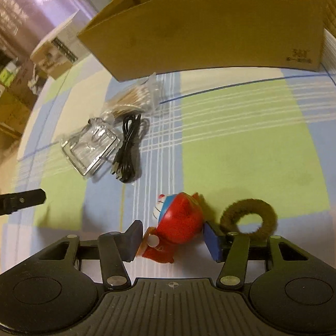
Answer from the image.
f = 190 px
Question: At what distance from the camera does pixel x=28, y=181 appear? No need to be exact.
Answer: That's 36 centimeters.

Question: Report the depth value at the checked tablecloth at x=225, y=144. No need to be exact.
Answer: About 20 centimeters from the camera.

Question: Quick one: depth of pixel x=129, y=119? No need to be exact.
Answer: The camera is 26 centimeters from pixel x=129, y=119.

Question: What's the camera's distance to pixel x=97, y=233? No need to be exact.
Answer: Roughly 23 centimeters.

